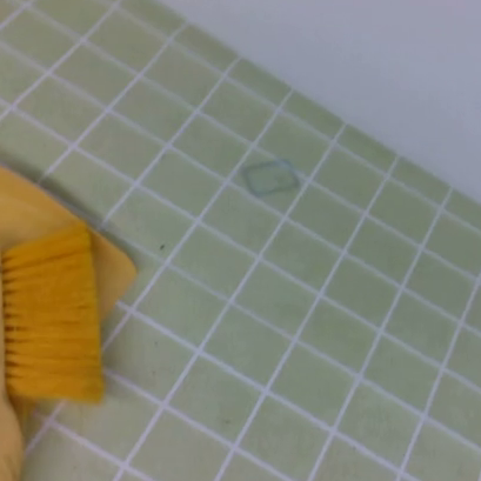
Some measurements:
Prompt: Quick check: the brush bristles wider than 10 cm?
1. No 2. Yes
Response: 1

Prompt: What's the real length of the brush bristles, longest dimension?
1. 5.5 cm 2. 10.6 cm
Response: 2

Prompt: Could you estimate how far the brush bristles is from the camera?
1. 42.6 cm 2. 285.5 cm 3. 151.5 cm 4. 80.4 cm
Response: 1

